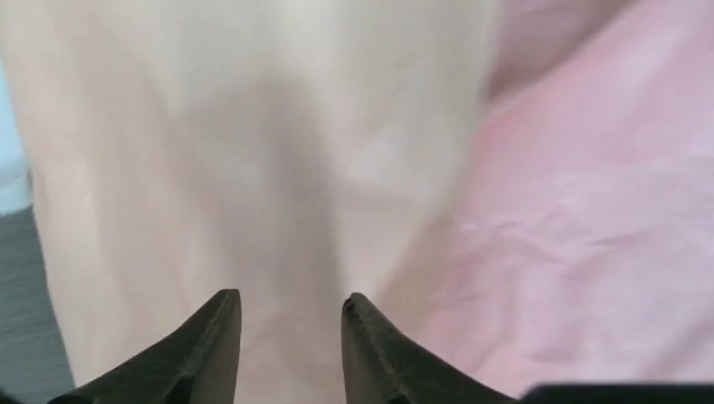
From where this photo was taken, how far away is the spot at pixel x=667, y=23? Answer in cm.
24.1
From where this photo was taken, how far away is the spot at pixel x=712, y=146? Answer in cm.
24.0
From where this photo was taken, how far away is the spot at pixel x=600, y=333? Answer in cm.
24.4
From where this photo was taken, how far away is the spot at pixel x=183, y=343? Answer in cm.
9.9
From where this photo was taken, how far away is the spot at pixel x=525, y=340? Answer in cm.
24.7
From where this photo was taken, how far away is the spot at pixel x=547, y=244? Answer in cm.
24.6
